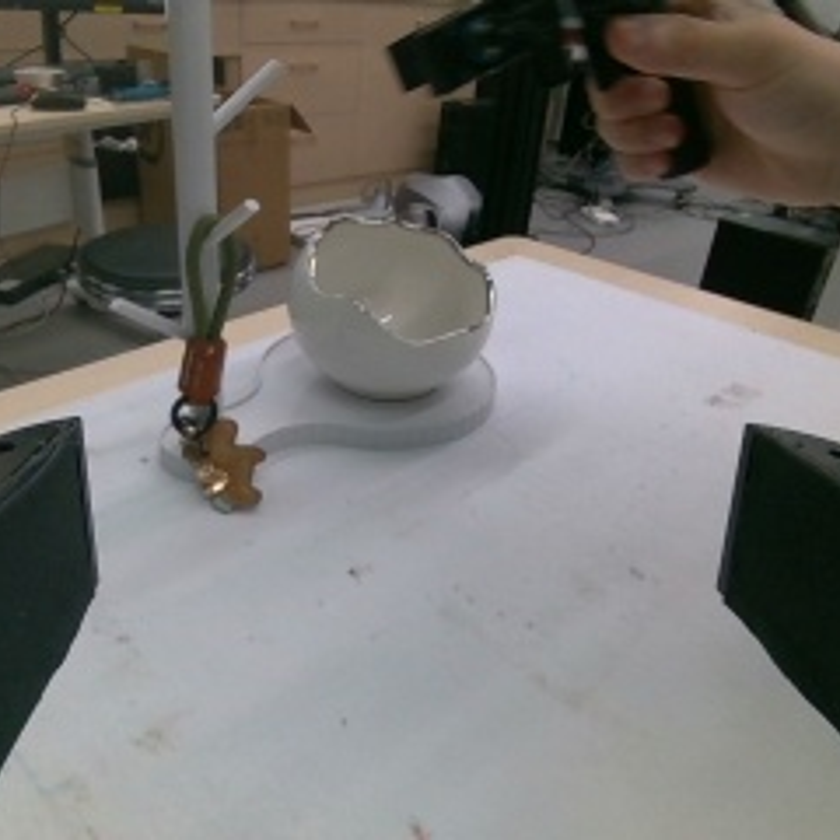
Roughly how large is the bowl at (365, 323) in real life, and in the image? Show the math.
Real size ≈ 13.4 cm
Edges: (288, 308), (491, 308)
Apparent size = 491 - 288 = 203 px
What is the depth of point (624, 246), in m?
3.156
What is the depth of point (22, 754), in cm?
29.2
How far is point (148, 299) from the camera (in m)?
1.283
